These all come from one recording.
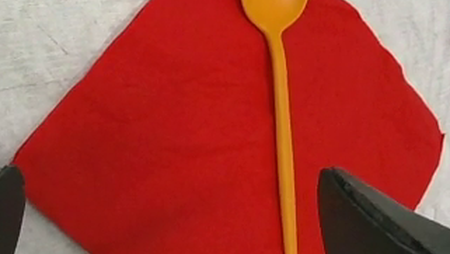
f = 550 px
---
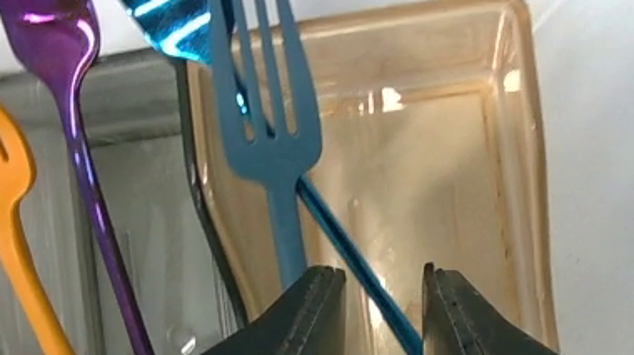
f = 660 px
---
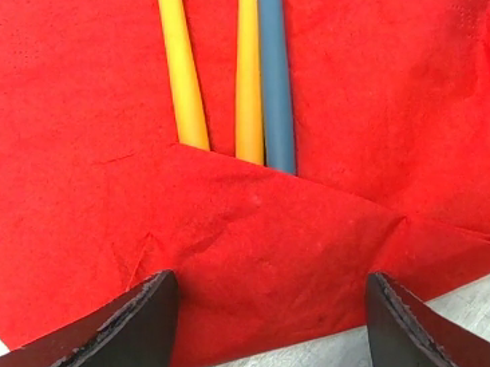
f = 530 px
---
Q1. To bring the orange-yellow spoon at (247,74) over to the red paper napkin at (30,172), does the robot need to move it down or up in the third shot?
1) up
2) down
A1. 2)

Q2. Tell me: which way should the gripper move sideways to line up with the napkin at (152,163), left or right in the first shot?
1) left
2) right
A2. 1)

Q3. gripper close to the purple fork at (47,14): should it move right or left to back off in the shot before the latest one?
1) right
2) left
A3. 1)

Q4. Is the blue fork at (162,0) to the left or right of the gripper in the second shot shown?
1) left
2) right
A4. 1)

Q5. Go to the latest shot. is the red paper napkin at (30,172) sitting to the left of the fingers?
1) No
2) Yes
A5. 2)

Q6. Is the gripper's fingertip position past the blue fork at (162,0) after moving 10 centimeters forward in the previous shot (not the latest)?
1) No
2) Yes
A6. 2)

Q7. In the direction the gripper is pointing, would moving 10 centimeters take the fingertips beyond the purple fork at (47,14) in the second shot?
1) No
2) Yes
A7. 2)

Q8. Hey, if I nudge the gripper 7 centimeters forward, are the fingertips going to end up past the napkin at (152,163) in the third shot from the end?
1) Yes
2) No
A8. 1)

